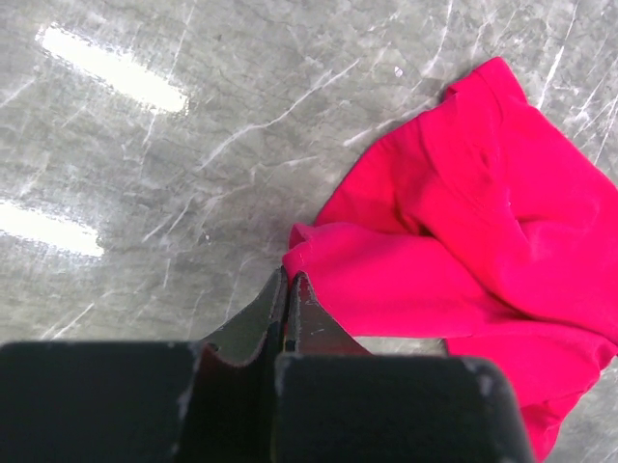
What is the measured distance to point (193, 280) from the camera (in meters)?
0.252

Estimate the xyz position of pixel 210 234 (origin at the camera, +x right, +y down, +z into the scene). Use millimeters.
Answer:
(-64, 1, 249)

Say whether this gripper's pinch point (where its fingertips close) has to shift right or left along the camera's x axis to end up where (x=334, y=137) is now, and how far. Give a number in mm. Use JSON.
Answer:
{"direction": "right", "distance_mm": 25}

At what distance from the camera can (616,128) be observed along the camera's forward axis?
381 millimetres

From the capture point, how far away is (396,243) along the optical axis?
0.274m

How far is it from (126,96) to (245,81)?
0.070 meters

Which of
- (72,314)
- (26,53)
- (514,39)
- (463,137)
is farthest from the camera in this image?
(514,39)

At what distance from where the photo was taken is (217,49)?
22.3 cm

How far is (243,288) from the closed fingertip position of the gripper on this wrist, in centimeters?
12.7

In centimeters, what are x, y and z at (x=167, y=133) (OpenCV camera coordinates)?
(-8.3, -6.0, 22.4)

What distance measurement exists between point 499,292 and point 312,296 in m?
0.251

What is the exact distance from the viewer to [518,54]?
1.016ft

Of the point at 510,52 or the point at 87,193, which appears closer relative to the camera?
the point at 87,193

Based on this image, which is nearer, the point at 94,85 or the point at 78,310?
the point at 94,85

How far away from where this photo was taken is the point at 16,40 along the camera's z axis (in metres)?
0.187

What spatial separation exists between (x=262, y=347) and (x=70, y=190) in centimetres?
19.0

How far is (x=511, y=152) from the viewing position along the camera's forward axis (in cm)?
30.9

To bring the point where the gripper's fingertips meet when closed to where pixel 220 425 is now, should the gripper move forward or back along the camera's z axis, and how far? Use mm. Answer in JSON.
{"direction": "back", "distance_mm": 101}

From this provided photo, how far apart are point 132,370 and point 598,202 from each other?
1.407 ft

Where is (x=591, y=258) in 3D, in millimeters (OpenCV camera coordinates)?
(276, 23, 364)

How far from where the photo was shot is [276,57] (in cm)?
23.7

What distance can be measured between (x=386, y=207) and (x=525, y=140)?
0.135m

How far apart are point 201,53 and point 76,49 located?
0.064 meters

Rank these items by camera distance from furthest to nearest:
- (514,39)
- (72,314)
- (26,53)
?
1. (514,39)
2. (72,314)
3. (26,53)

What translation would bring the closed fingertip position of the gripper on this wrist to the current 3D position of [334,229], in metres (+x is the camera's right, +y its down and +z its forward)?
(0.024, -0.021, 0.103)

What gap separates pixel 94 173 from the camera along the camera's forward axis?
0.703 feet

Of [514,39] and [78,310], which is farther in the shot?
[514,39]
